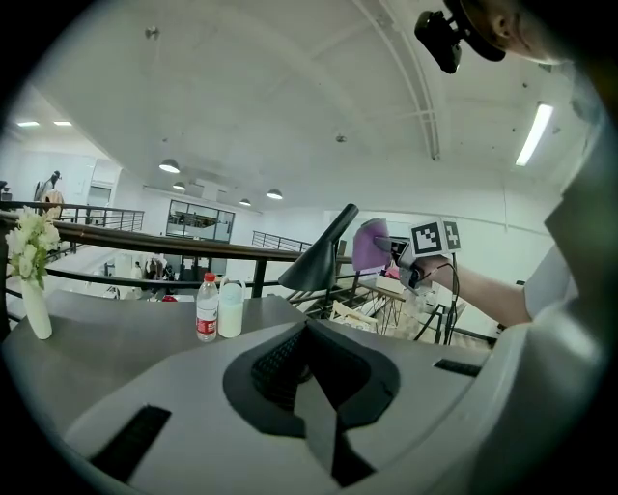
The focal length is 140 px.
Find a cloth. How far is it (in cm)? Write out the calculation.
Position in the image: (369, 244)
Edges: (372, 219), (372, 272)
Span in pixels = 272 - 219 = 53 px
Physical span ≈ 14.3 cm
Distance = focal length · physical span / span in pixels = 140 · 14.3 / 53 = 37.8 cm
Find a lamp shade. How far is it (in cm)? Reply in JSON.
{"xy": [324, 255], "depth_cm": 36.4}
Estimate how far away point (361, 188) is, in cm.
339.9
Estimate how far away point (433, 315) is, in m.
1.30
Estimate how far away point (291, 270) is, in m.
0.35
